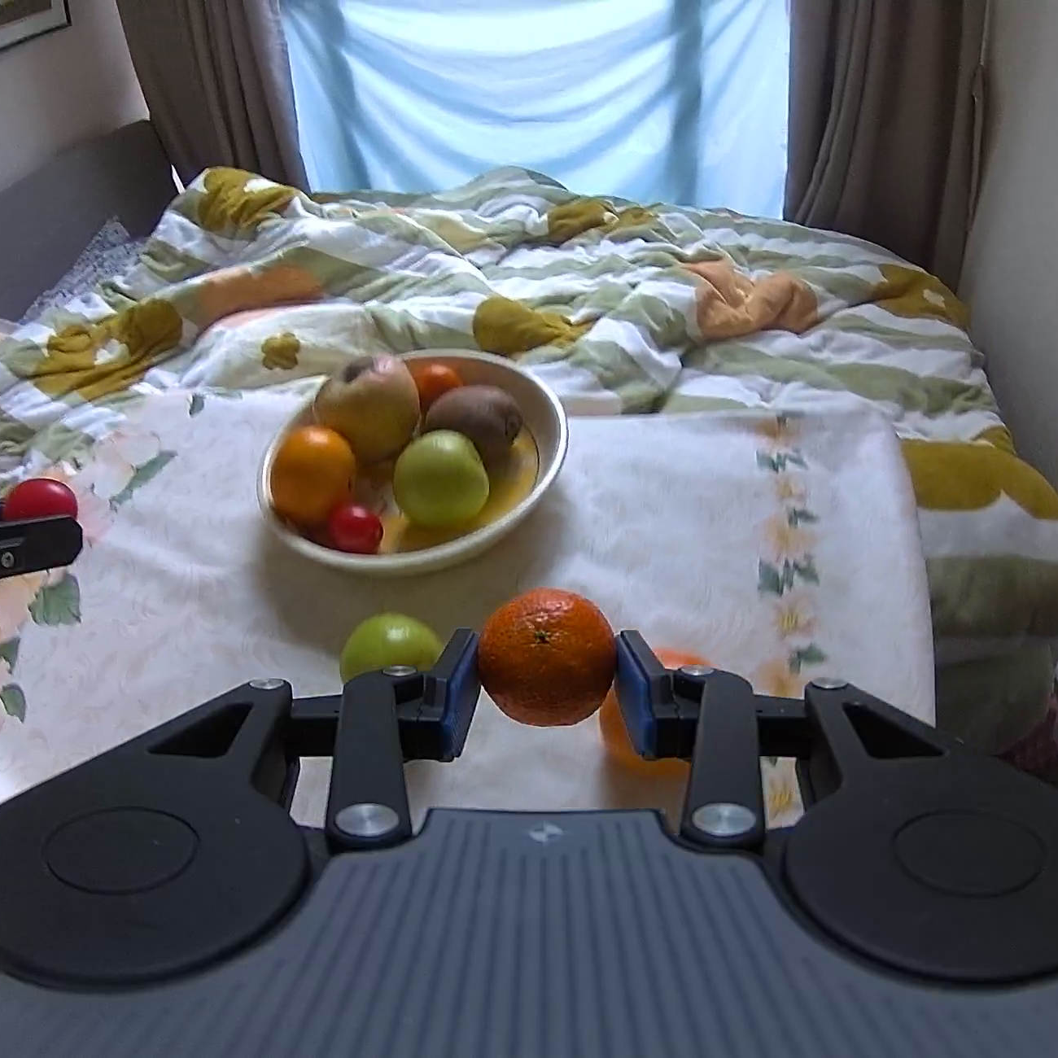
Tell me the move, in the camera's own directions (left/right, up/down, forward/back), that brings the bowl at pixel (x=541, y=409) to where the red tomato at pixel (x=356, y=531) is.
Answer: Left: 10.2 centimetres / down: 7.6 centimetres / back: 6.7 centimetres.
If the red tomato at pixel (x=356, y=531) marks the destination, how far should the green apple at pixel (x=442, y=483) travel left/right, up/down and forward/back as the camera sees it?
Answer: Left: 4.9 centimetres / down: 2.6 centimetres / forward: 0.1 centimetres.
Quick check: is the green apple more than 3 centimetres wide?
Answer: Yep.
